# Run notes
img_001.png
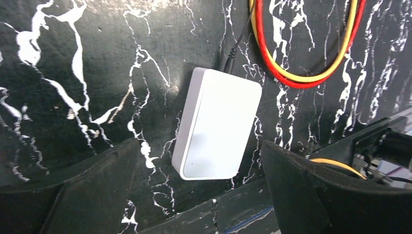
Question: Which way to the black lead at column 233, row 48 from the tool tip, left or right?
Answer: right

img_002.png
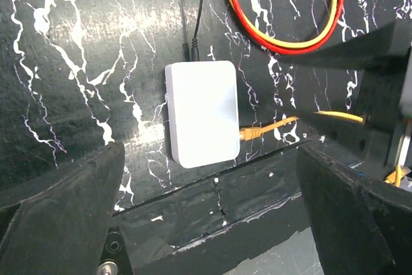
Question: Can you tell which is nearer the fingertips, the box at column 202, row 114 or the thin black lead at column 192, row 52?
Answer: the box

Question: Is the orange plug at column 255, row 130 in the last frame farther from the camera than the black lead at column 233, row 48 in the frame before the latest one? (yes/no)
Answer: yes

